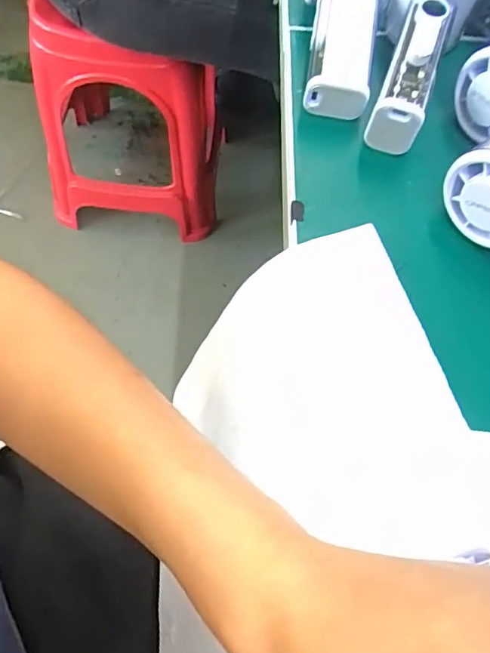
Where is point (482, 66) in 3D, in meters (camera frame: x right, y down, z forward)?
(0.142, -0.156, 0.311)

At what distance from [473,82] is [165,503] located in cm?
30.4

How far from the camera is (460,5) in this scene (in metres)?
0.332

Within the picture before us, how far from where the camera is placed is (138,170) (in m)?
1.241

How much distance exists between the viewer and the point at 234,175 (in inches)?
47.82

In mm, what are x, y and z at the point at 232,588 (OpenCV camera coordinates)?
(-3, 72, 147)

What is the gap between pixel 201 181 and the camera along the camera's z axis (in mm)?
1037

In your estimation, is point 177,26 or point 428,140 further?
point 177,26

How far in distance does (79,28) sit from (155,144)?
20.00 inches

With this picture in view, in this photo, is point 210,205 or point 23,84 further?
point 23,84

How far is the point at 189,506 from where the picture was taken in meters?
0.161

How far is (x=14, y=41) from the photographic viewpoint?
4.523ft

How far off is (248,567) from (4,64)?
1.596m

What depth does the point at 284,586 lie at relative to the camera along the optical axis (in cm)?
14.4

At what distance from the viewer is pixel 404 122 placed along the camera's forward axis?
30.5 centimetres

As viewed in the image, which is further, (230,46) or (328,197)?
(230,46)

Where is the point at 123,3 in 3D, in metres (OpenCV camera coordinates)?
(-0.163, -0.432, 0.679)

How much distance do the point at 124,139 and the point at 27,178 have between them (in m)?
0.470

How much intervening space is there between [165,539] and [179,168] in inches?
36.09

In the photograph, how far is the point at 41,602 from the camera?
0.332 meters

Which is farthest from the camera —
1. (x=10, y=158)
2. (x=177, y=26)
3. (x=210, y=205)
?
(x=10, y=158)

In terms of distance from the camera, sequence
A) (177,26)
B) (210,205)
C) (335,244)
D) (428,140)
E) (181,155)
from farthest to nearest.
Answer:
(210,205) → (181,155) → (177,26) → (428,140) → (335,244)

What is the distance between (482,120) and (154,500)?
0.294m
